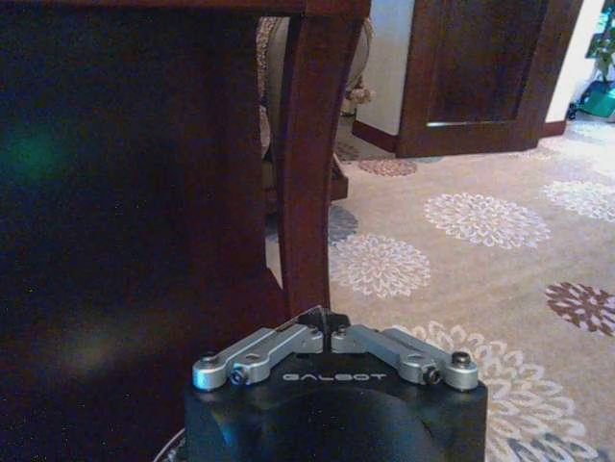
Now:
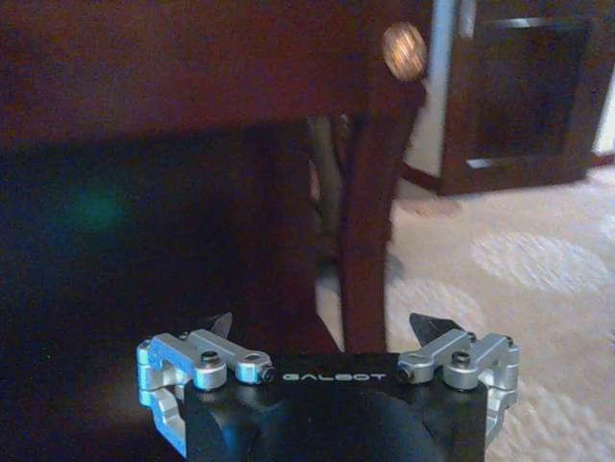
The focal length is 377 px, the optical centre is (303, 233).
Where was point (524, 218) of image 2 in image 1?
[475, 180]
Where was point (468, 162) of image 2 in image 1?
[426, 123]
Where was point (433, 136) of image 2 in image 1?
[393, 95]
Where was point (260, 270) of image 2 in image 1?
[204, 217]
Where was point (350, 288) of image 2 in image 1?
[289, 226]
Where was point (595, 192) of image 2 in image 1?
[543, 159]
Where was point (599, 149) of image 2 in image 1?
[551, 118]
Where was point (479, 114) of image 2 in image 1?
[438, 73]
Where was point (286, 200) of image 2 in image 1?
[231, 142]
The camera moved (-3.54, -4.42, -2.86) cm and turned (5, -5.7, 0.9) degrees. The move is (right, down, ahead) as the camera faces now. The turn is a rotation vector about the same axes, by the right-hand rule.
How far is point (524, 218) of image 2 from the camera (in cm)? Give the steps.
In image 1: (475, 180)
Lens distortion: small
Without the rotation = (475, 180) rotated by (-5, 5.7, -0.9) degrees = (520, 208)
Shift in y = 208 - 218 = -10 px
Pixels from centre = 208 - 233 = -25 px
Depth = (focal length * move down - pixels from centre * move ahead) / shift = (377 * (-4.42) - (-25) * (-2.86)) / (-10) = (-1666.34 - 71.5) / (-10) = -1737.84 / (-10) = 173.8 cm
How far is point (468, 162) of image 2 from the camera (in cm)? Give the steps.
In image 1: (426, 123)
Lens distortion: small
Without the rotation = (426, 123) rotated by (-5, 5.7, -0.9) degrees = (464, 152)
Shift in y = 152 - 162 = -10 px
Pixels from centre = 152 - 233 = -81 px
Depth = (focal length * move down - pixels from centre * move ahead) / shift = (377 * (-4.42) - (-81) * (-2.86)) / (-10) = (-1666.34 - 231.66) / (-10) = -1898 / (-10) = 189.8 cm
